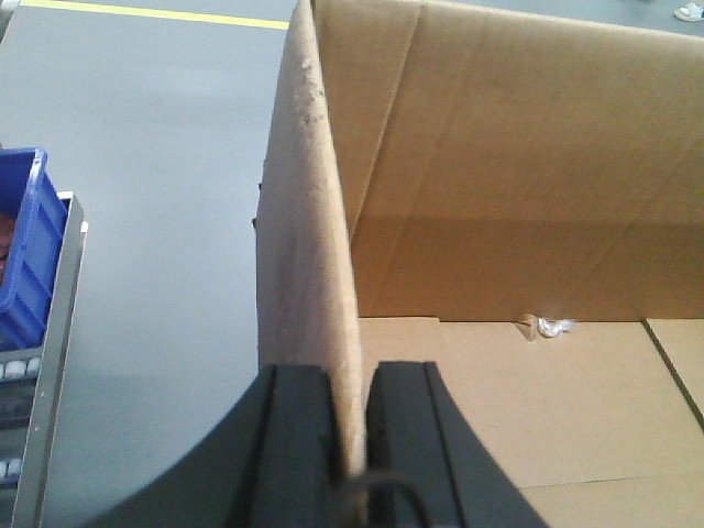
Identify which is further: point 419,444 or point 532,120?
point 532,120

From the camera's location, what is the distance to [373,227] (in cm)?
32.0

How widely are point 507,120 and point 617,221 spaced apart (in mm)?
116

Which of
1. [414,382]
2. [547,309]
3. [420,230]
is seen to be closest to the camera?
[414,382]

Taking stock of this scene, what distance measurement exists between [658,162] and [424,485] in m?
0.30

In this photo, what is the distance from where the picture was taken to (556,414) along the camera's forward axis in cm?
36.4

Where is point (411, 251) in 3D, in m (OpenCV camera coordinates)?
(0.045, 0.007, 0.332)

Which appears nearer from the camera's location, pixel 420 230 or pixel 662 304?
pixel 420 230

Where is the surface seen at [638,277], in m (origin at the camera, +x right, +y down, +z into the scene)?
(0.203, 0.025, 0.371)

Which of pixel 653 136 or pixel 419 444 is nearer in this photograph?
pixel 419 444

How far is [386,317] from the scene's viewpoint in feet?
1.30

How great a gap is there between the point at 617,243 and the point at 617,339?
4.31 inches

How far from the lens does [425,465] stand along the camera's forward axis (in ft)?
0.26

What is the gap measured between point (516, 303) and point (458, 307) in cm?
4.1

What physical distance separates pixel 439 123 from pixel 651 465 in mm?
266

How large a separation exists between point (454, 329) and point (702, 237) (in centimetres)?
16.7

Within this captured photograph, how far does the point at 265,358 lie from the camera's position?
8.08 inches

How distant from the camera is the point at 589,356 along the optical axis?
1.325ft

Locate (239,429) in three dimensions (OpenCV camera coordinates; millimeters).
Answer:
(-15, 29, 84)

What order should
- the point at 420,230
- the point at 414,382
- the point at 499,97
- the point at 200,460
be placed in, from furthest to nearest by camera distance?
the point at 420,230, the point at 499,97, the point at 414,382, the point at 200,460

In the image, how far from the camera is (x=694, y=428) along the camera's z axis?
37.7cm

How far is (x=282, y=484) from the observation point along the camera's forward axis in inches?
2.91

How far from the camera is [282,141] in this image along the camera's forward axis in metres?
0.19
